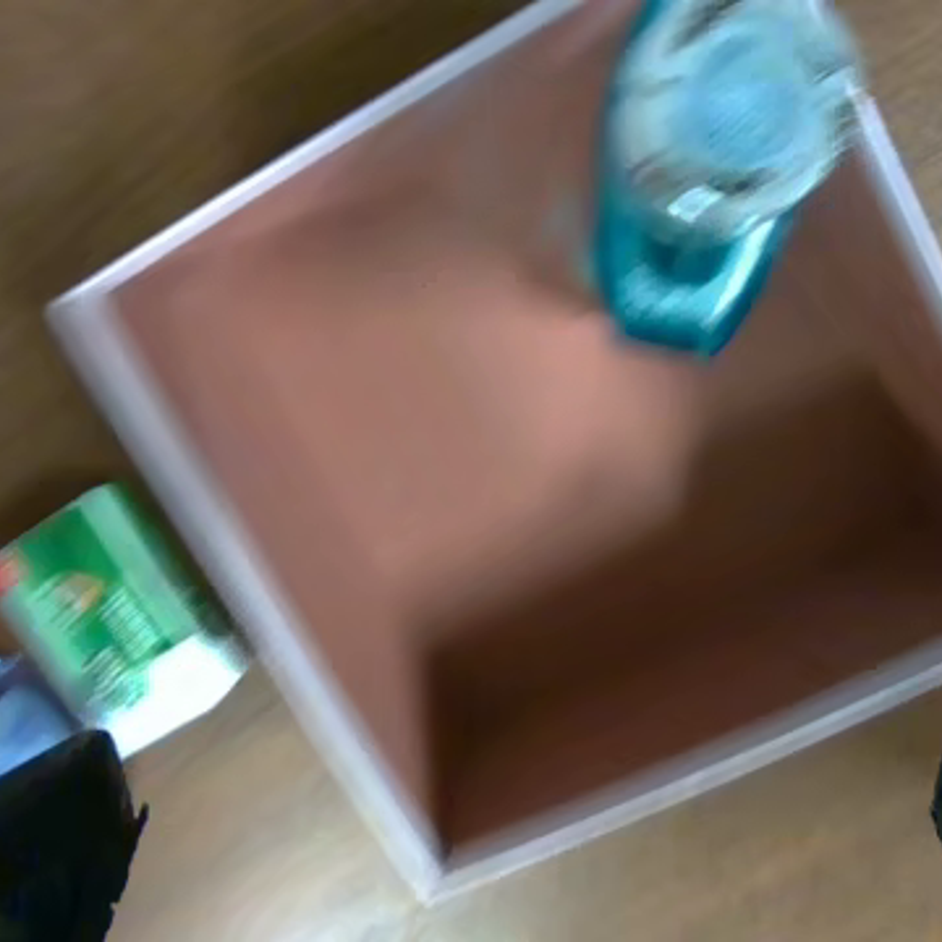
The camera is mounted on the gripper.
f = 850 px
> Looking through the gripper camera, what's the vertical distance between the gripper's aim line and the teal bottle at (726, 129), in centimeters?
The up/down offset of the teal bottle at (726, 129) from the tool axis, in the tool frame, is 6.4 cm up.
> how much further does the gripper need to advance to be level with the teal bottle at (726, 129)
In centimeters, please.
Projected onto the approach axis, the distance from the fingertips to the teal bottle at (726, 129) comes to 4.8 cm.
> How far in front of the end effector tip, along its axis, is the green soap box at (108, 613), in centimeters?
The approach-axis offset between the TCP and the green soap box at (108, 613) is 17.6 cm.
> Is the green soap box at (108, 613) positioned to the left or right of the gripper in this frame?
Compared with the jaws, the green soap box at (108, 613) is off to the left.
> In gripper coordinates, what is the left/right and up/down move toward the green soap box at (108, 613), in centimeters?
To center the green soap box at (108, 613) on the tool axis, the gripper moves 15.5 cm left and 10.5 cm down.
